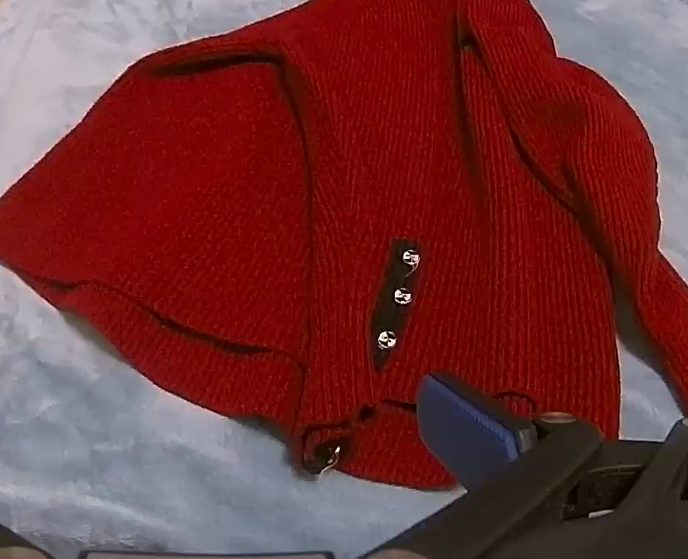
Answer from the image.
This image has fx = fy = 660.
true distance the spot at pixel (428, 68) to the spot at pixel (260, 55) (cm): 15
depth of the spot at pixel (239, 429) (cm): 37
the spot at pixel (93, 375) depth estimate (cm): 37
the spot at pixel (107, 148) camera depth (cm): 47
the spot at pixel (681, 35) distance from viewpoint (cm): 71
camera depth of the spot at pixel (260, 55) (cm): 55
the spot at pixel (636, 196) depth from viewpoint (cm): 46
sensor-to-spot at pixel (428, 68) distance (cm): 56
